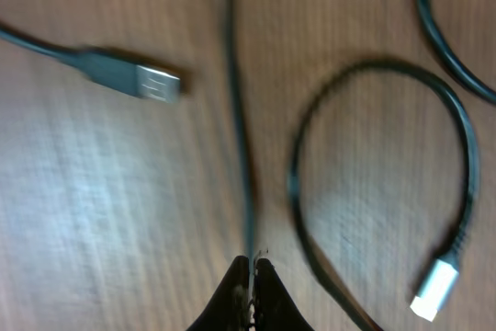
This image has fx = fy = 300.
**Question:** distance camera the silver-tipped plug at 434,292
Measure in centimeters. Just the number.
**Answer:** 13.9

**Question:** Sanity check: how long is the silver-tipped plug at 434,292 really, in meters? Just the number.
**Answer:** 0.033

